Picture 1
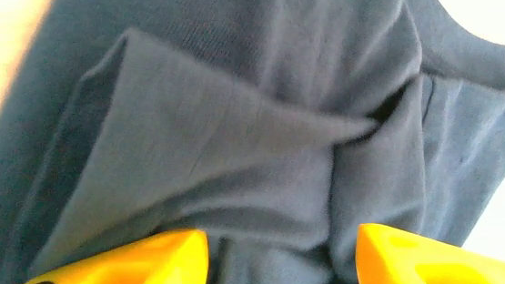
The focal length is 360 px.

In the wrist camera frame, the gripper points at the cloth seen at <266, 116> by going up.
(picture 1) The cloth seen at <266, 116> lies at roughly 9 cm from the camera.
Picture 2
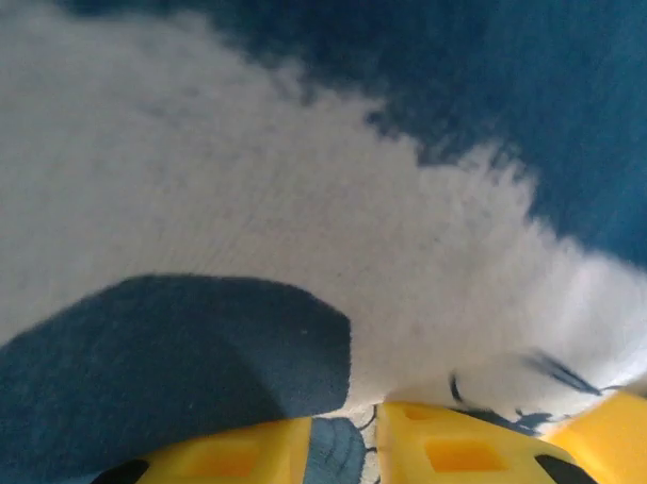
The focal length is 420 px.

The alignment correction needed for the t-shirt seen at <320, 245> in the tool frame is 0 cm to the left and 5 cm up.
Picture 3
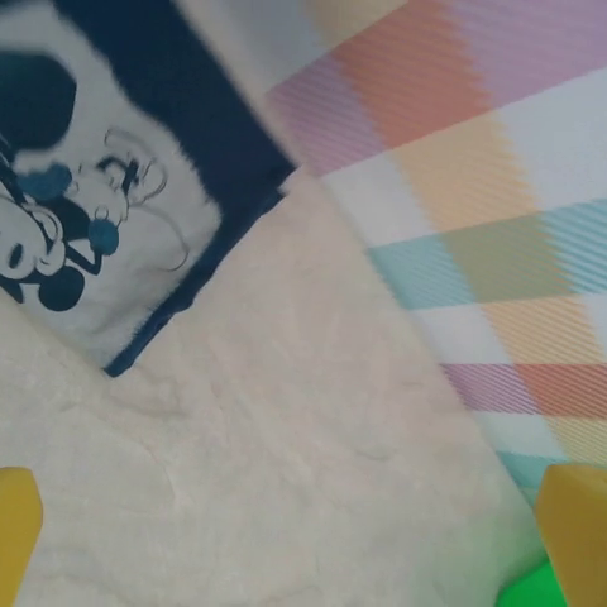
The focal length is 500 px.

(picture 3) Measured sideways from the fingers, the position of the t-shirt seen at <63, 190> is 12 cm to the left.
